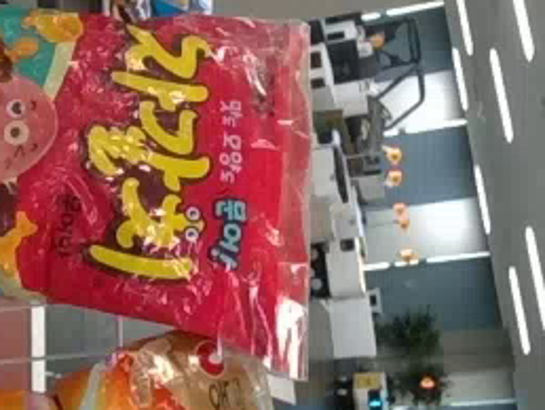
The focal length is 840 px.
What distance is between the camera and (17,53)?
352mm

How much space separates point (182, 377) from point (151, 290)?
0.04m

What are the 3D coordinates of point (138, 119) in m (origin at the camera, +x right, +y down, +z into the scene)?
(-0.058, -0.037, 0.357)

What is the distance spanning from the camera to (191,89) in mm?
374

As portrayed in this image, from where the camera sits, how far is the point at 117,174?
34.6 centimetres

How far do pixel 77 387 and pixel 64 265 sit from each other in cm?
5.0

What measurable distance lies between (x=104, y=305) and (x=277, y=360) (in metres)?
0.08

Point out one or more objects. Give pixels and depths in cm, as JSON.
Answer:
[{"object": "red bag", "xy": [81, 163], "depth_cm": 34.2}]

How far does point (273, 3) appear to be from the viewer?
2.34m

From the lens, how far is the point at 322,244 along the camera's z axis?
26.406ft

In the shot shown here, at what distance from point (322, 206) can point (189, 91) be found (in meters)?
7.48

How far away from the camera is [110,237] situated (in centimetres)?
33.9

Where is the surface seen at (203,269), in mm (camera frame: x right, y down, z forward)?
(-29, 27, 350)

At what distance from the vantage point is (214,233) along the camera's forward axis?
0.36 meters

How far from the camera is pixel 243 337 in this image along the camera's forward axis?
1.168 feet
